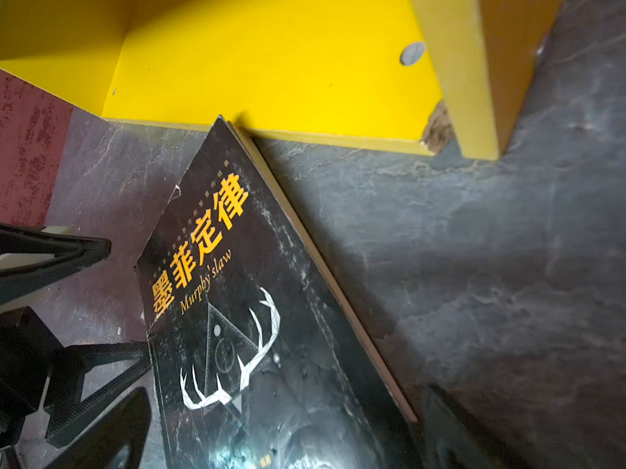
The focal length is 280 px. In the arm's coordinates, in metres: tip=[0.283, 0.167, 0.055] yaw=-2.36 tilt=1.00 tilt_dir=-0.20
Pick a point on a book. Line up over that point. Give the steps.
Book: at (289, 420)
Spot straight below the gripper: (320, 395)
Offset right in the picture: about -0.015 m
Offset up in the picture: about -0.011 m
Picture right, in the arm's axes = (cos(yaw), sin(yaw)) = (cos(-2.36), sin(-2.36)) = (-0.710, -0.704)
Picture up, in the arm's axes = (-sin(yaw), cos(yaw)) = (0.704, -0.710)
Move = offset right * picture right + offset up * picture up = -0.015 * (-0.710, -0.704) + (-0.011) * (0.704, -0.710) = (0.003, 0.018) m
Target = tip + move = (0.283, 0.167) + (0.003, 0.018) = (0.286, 0.185) m
Length of the move = sqrt(0.003^2 + 0.018^2) = 0.018 m
Lined up before moving (within 0.02 m)? 0.018 < 0.02, so yes
